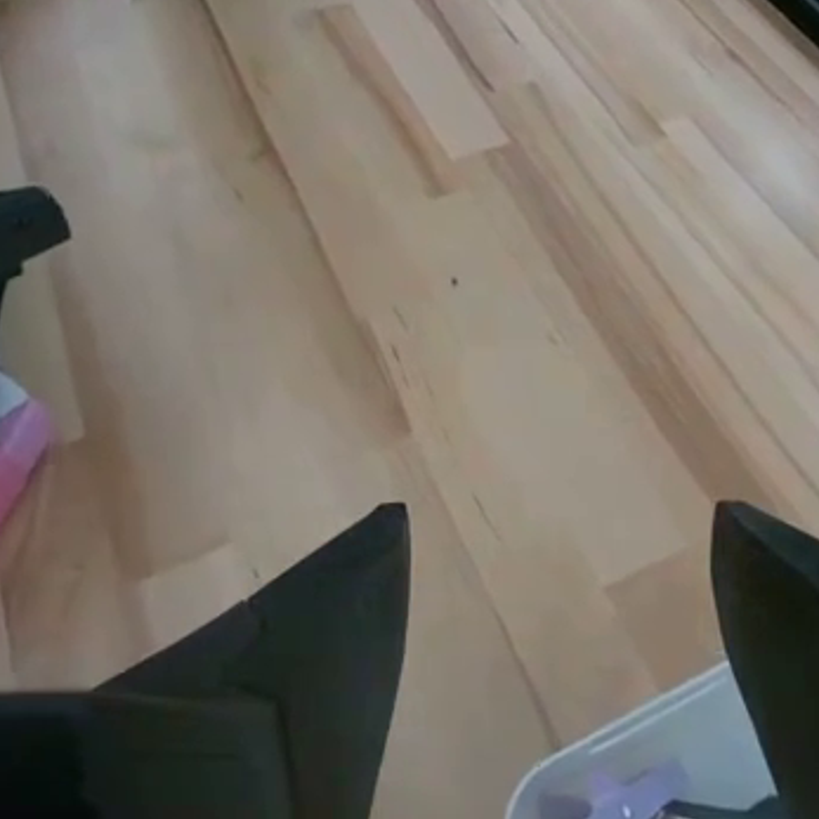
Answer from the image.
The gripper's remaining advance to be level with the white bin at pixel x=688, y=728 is 4.1 inches.
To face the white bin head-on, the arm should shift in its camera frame down.
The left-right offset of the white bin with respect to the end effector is 2.1 inches to the right.
